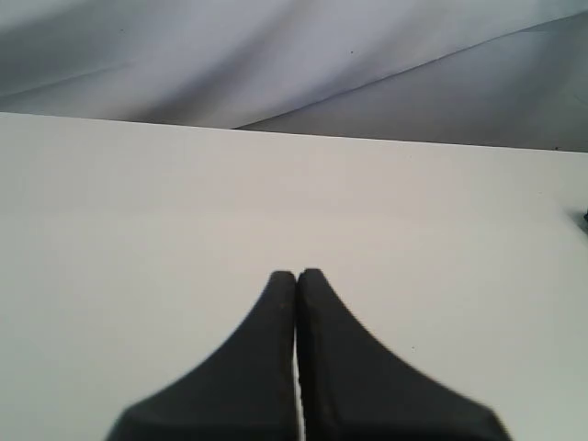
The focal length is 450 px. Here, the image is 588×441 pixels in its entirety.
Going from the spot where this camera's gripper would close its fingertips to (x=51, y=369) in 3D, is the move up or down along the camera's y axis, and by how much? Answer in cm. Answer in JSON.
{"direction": "down", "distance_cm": 8.5}

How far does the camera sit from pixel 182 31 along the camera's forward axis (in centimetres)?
87.3

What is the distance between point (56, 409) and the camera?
29.0cm

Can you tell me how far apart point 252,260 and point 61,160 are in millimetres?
293

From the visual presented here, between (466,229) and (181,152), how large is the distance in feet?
1.21

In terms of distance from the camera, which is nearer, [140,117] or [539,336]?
[539,336]

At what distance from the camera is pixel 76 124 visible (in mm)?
645

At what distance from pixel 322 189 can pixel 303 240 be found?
0.11 m

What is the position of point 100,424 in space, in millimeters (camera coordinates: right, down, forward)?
(-119, 139, 284)

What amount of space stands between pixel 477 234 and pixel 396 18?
1.747 ft

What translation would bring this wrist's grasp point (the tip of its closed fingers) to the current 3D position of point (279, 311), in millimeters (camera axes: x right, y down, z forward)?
(-4, -9, -28)

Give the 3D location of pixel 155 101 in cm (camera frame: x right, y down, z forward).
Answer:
(-28.5, -20.6, 94.7)

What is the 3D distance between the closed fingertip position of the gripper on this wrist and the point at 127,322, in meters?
0.28

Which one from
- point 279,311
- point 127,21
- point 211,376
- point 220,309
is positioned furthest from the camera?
point 127,21

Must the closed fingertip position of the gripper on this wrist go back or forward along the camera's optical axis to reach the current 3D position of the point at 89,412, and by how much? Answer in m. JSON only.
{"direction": "forward", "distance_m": 0.171}

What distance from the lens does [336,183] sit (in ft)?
1.87

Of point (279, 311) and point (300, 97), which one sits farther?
point (300, 97)

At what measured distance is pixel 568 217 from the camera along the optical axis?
547 mm

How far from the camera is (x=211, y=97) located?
3.098 feet

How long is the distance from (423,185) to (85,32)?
2.290ft

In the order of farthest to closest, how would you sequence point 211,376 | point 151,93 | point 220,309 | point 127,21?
point 151,93, point 127,21, point 220,309, point 211,376

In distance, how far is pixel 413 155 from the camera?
65.8 cm

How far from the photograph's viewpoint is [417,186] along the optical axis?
1.898 ft

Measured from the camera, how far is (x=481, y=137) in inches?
40.07

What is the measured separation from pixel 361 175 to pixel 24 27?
71.7 centimetres

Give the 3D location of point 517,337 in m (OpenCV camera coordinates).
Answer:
(0.185, 0.113, 0.376)

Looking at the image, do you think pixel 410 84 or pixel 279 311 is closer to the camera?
pixel 279 311
